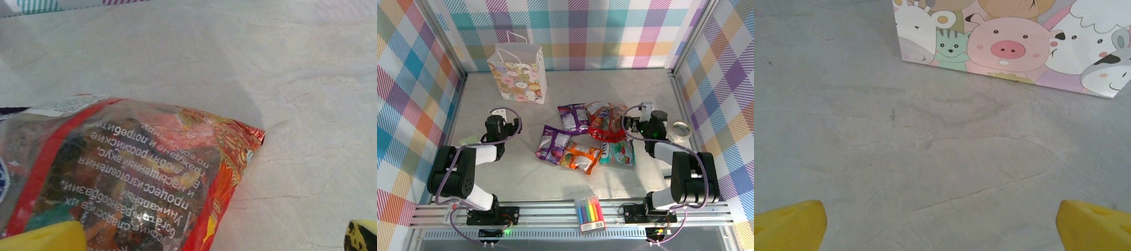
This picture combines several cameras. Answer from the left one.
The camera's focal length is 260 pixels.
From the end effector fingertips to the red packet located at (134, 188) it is 0.063 m.
